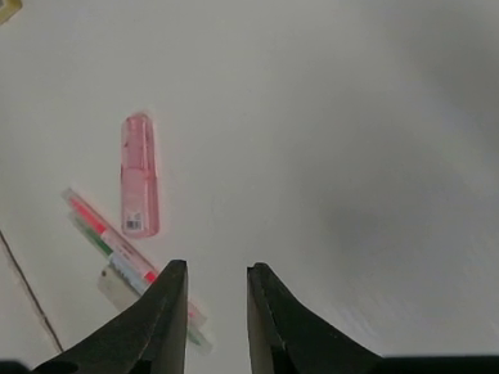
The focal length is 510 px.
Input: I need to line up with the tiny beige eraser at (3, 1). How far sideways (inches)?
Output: left 6.8
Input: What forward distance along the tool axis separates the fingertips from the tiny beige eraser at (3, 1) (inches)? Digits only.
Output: 12.0
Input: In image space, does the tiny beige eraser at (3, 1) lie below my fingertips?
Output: no
